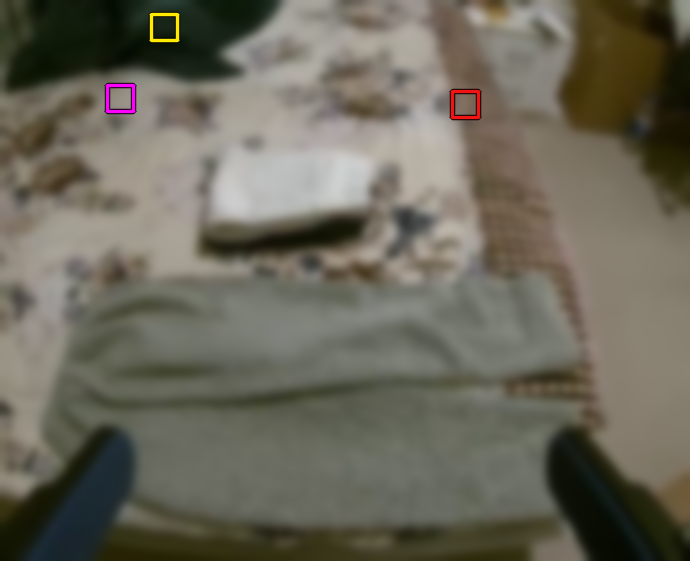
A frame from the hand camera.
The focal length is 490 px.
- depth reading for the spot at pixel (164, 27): 1.24 m
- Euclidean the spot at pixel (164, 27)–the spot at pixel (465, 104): 0.90 m
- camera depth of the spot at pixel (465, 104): 1.23 m
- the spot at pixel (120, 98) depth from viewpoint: 1.21 m
